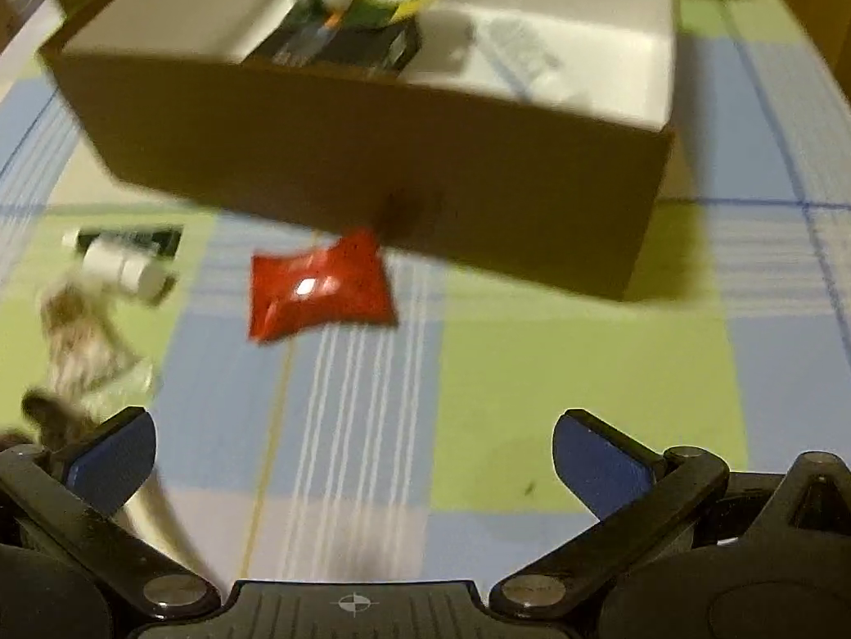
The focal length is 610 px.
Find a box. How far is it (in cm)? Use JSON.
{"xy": [520, 190], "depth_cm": 25.6}
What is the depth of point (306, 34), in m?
0.398
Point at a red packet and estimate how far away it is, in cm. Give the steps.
Position in the image: (339, 282)
Endpoints: (251, 293), (385, 276)
Span in pixels = √((385 - 251)² + (293 - 276)²) = 135 px
Physical span ≈ 7.1 cm
Depth = focal length · physical span / span in pixels = 610 · 7.1 / 135 = 32.1 cm
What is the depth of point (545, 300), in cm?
30.3
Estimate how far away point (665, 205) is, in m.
0.323
